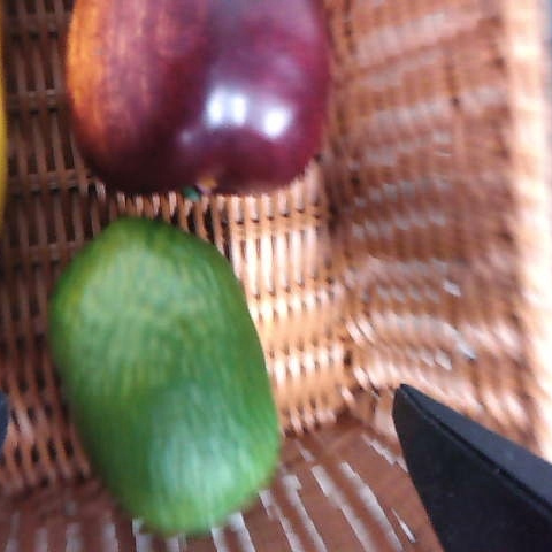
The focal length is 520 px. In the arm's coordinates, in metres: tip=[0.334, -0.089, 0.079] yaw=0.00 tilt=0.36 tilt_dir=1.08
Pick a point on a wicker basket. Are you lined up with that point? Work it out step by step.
Wicker basket: at (424, 230)
Where the gripper would land: (207, 402)
Error right in the picture ≈ 0.066 m
Error up in the picture ≈ 0.042 m
Picture right, in the arm's axes = (cos(yaw), sin(yaw)) = (cos(0.00), sin(0.00)) = (1.000, 0.000)
Picture up, in the arm's axes = (-sin(yaw), cos(yaw)) = (0.000, 1.000)
Move = error right * picture right + error up * picture up = 0.066 * (1.000, 0.000) + 0.042 * (0.000, 1.000) = (0.066, 0.042) m
Target = tip + move = (0.334, -0.089) + (0.066, 0.042) = (0.400, -0.047) m
Distance to move = sqrt(0.066^2 + 0.042^2) = 0.078 m
Lined up (within 0.02 m)? 0.078 >= 0.02, so no
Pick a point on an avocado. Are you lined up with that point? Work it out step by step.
Avocado: at (166, 373)
Where the gripper would land: (207, 402)
Error right in the picture ≈ -0.010 m
Error up in the picture ≈ 0.008 m
Picture right, in the arm's axes = (cos(yaw), sin(yaw)) = (cos(0.00), sin(0.00)) = (1.000, 0.000)
Picture up, in the arm's axes = (-sin(yaw), cos(yaw)) = (0.000, 1.000)
Move = error right * picture right + error up * picture up = -0.010 * (1.000, 0.000) + 0.008 * (0.000, 1.000) = (-0.010, 0.008) m
Target = tip + move = (0.334, -0.089) + (-0.010, 0.008) = (0.324, -0.081) m
Distance to move = sqrt((-0.010)^2 + 0.008^2) = 0.013 m
Lined up (within 0.02 m)? 0.013 < 0.02, so yes
